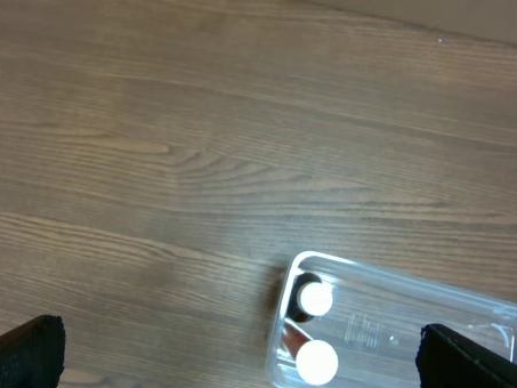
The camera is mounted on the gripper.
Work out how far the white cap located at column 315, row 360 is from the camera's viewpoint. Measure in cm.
30 cm
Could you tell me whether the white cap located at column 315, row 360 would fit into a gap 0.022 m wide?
Nope
